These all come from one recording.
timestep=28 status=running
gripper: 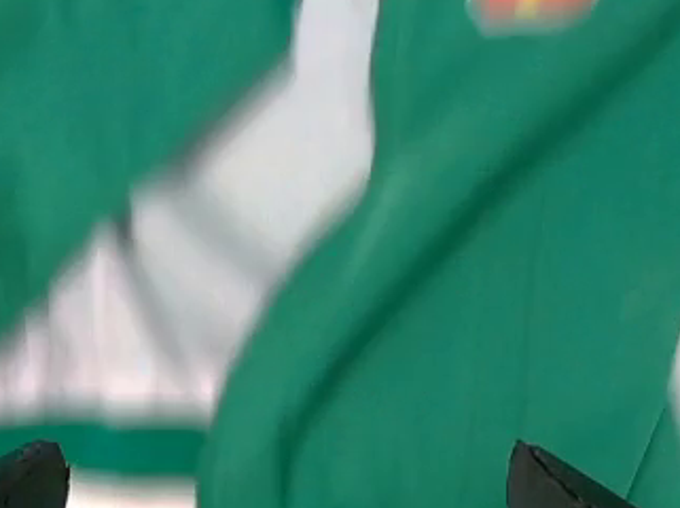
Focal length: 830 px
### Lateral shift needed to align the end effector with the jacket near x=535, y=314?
That's 9.1 centimetres to the right.

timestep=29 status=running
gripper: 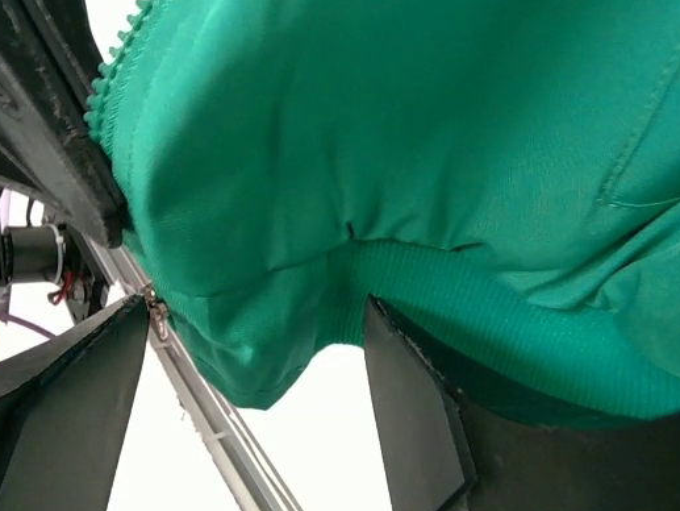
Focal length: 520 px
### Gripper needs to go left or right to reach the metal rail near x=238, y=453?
That's left.

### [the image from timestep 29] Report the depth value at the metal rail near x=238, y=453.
Roughly 32.0 centimetres.

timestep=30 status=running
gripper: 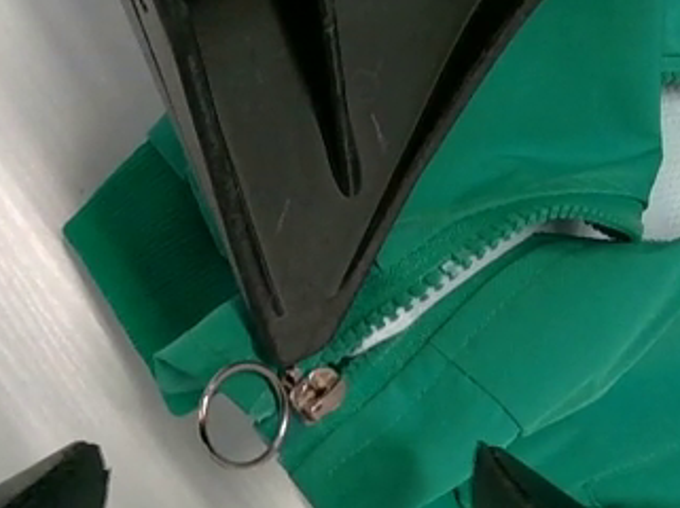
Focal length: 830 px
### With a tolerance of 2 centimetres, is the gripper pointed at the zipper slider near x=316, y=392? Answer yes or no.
yes

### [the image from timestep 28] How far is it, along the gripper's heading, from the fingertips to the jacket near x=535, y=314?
Approx. 14.6 centimetres.

